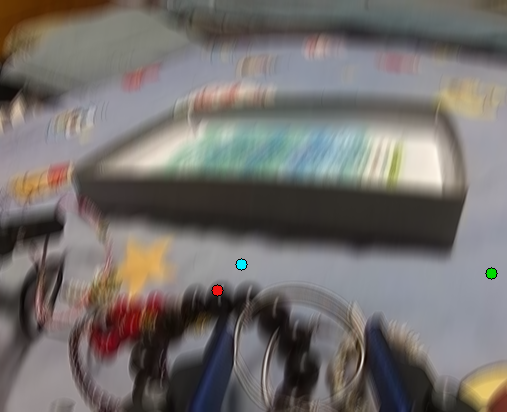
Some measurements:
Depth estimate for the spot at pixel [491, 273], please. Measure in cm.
13.9 centimetres.
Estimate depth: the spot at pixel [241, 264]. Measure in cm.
18.6 centimetres.
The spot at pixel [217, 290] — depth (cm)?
16.3 centimetres.
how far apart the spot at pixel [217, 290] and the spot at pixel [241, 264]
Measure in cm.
2.6 centimetres.
